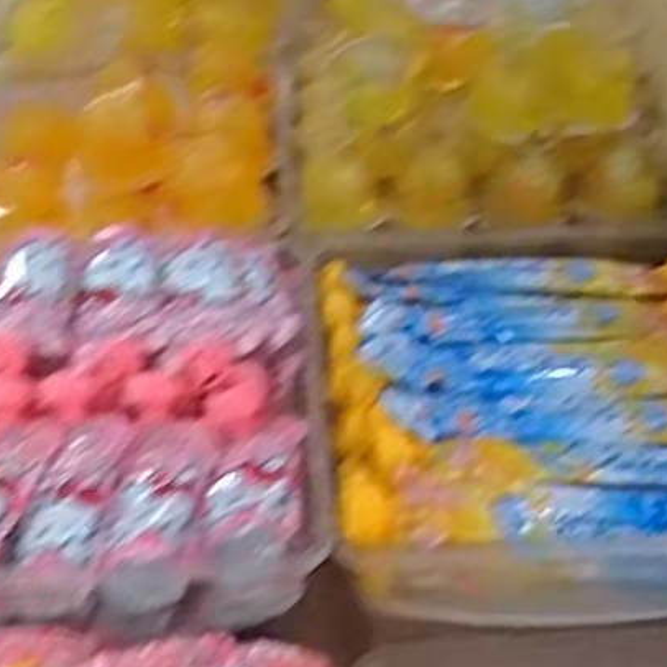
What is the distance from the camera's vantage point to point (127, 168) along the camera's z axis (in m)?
0.920

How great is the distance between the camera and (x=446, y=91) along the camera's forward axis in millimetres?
821

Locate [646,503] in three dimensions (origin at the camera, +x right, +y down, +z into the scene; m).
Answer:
(0.177, 0.097, 0.649)

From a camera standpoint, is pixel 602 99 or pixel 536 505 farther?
pixel 602 99

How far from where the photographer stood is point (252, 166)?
2.905 ft

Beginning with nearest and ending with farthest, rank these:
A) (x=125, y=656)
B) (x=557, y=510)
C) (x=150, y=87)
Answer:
1. (x=125, y=656)
2. (x=557, y=510)
3. (x=150, y=87)

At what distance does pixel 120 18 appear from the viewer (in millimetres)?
1153

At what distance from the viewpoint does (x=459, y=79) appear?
83.1 centimetres

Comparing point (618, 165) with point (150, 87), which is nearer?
point (618, 165)

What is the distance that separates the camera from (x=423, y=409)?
65.5 centimetres

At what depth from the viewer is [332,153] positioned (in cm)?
85.7

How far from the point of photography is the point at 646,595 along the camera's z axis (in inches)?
25.38

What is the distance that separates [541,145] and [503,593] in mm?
340

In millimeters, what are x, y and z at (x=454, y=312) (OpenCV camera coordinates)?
(79, -14, 747)

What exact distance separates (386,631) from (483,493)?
103 mm

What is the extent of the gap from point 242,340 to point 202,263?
0.240ft

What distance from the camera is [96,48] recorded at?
3.812 feet

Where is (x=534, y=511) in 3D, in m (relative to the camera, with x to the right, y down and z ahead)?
(0.109, 0.097, 0.616)

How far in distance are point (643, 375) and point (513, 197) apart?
0.659 feet

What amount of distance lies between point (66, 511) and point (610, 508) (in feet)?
0.995

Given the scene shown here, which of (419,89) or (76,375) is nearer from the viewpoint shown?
(76,375)

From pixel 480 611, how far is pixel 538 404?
0.417ft

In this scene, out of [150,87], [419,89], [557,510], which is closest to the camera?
[557,510]
